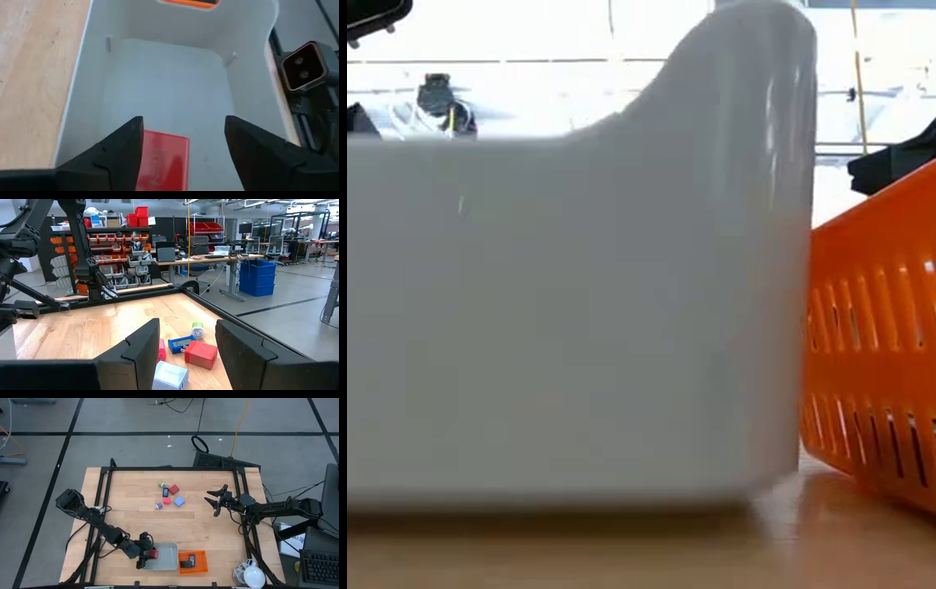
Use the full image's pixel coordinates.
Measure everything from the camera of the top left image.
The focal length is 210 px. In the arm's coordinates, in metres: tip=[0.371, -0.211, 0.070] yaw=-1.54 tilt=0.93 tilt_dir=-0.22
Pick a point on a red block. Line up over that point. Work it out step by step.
Red block: pixel (161, 161)
Going straight down, the gripper lands at: (158, 146)
Error right in the picture ≈ 0.004 m
Error up in the picture ≈ -0.010 m
Picture right, in the arm's axes = (cos(yaw), sin(yaw)) = (cos(-1.54), sin(-1.54)) = (0.031, -1.000)
Picture up, in the arm's axes = (-sin(yaw), cos(yaw)) = (1.000, 0.031)
Move = error right × picture right + error up × picture up = 0.004 × (0.031, -1.000) + (-0.010) × (1.000, 0.031) = (-0.010, -0.004) m
New position = tip + move = (0.371, -0.211) + (-0.010, -0.004) = (0.361, -0.215) m
Distance to move = √((-0.010)² + (-0.004)²) = 0.011 m
Already lined up (within 0.02 m)? 0.011 < 0.02, so yes
